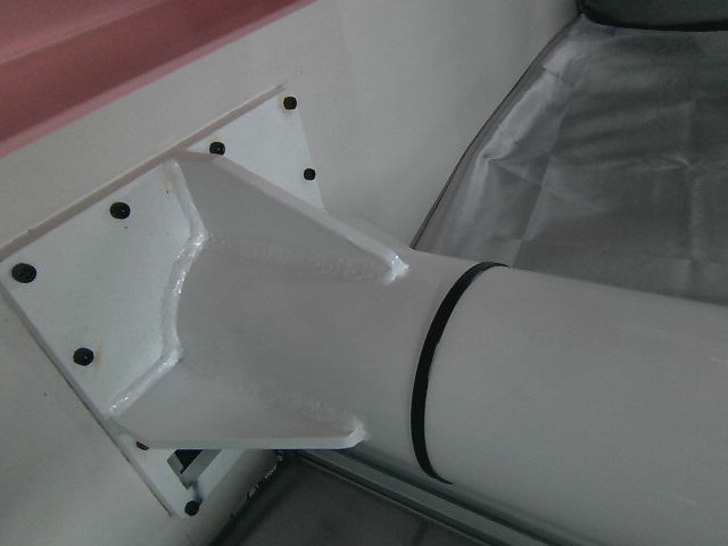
**Give an estimate of the distance between pixel (428,133) and pixel (215,147). [inches]**
14.1

**the depth at pixel (215,147) (inches)?**
14.0

**What's the distance between pixel (414,160) and pixel (635,402) (inches)?**
18.7

**When you look at this photo, can you tell me which of the two, pixel (241,372) or pixel (555,289), is positioned farther away from the camera that took it?**
pixel (241,372)

**Give me the range from the camera to pixel (300,485). [inches]**
19.0

**ok so pixel (635,402) and pixel (428,133), which one is further away from the camera in this shot**
pixel (428,133)

**Could you estimate how far pixel (414,160) is from the camera (inches)?**
25.1

